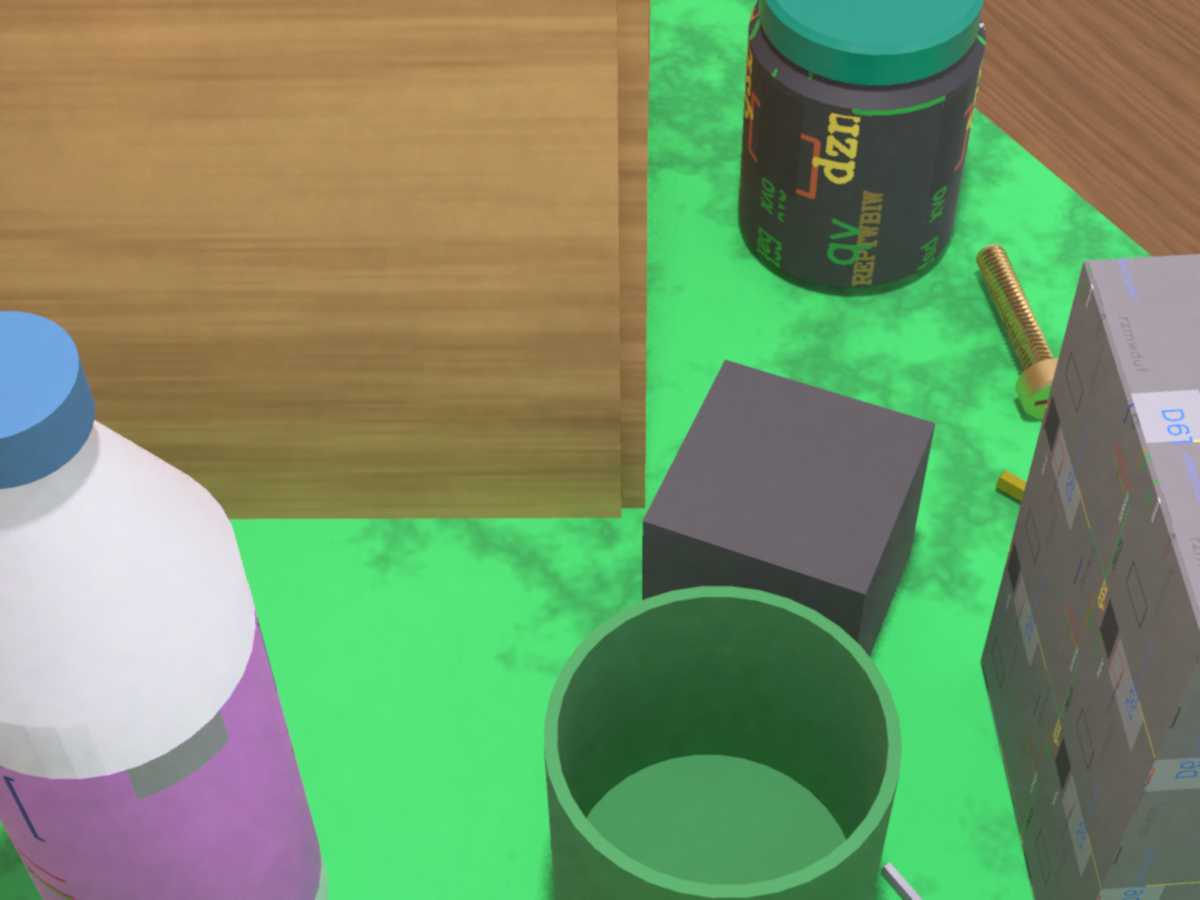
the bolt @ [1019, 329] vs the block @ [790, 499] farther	The bolt.
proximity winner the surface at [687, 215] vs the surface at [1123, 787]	The surface at [1123, 787].
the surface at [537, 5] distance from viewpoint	42 cm.
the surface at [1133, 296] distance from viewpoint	40 cm.
